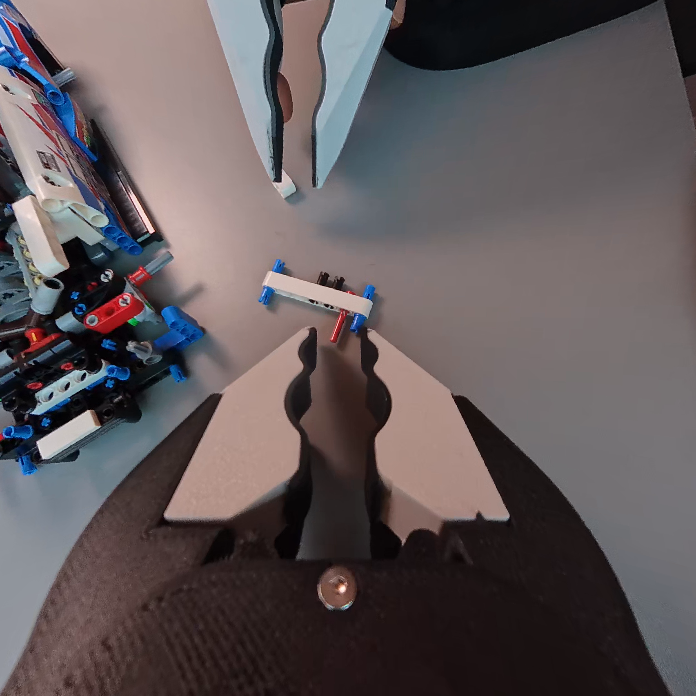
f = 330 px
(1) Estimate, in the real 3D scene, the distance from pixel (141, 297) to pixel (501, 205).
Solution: 18.3 centimetres
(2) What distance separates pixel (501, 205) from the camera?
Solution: 17.3 centimetres
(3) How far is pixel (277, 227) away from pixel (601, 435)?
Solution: 18.1 centimetres
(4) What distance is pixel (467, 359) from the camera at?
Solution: 15.2 centimetres
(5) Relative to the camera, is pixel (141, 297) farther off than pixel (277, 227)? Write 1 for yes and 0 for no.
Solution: 0
